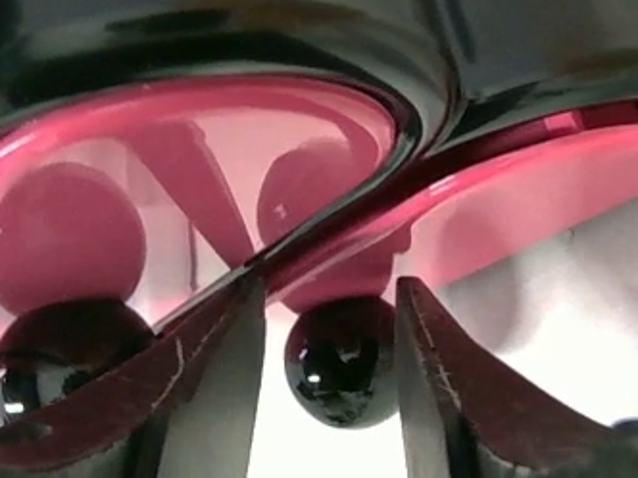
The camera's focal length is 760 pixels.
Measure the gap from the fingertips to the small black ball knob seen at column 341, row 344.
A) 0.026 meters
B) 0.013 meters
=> B) 0.013 meters
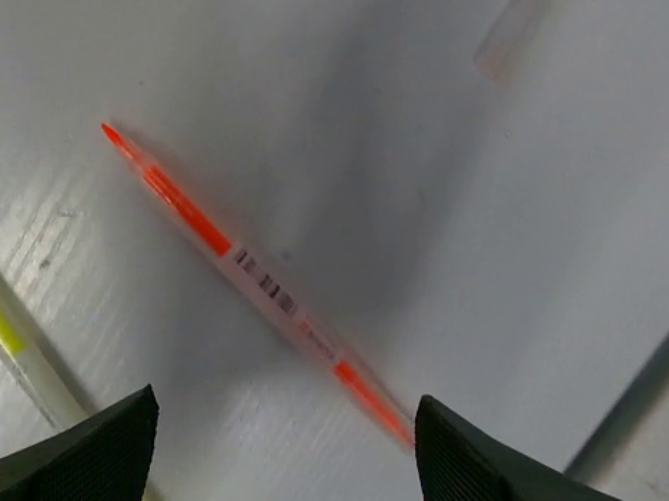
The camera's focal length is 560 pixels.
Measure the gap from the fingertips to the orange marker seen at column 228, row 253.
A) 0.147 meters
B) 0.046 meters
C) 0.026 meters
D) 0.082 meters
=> B) 0.046 meters
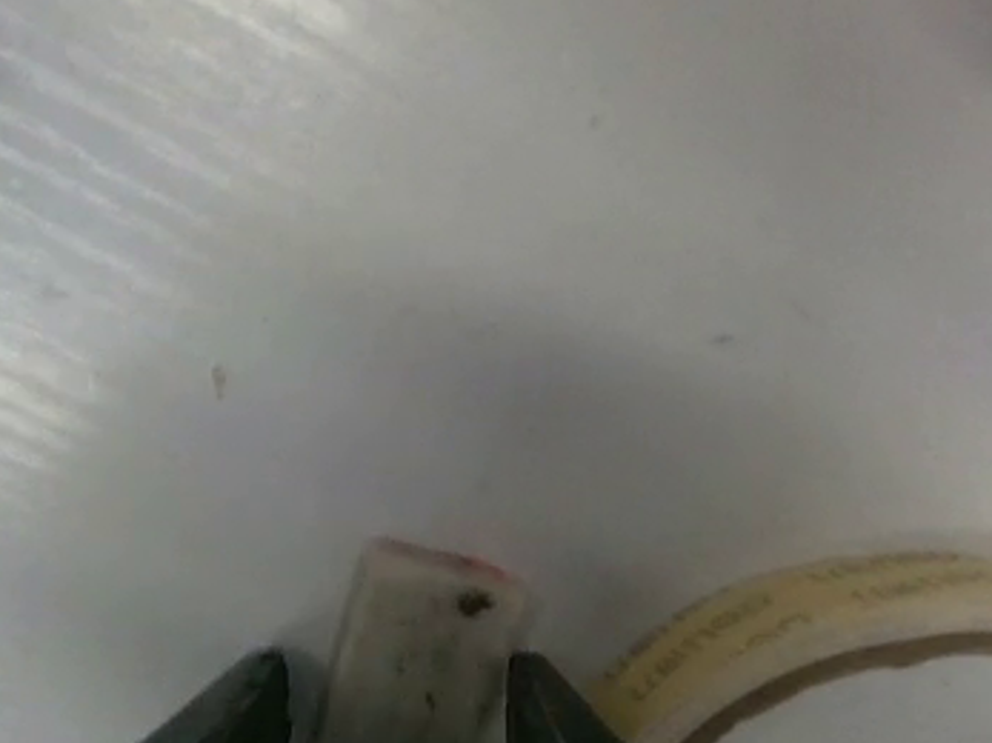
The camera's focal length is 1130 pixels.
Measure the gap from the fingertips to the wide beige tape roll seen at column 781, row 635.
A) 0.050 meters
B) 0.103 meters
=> A) 0.050 meters
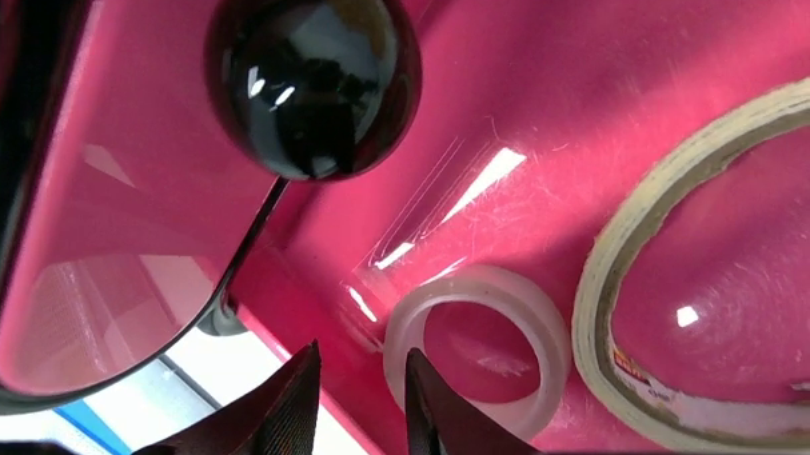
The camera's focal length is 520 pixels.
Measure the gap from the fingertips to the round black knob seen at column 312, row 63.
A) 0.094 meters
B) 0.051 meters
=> A) 0.094 meters
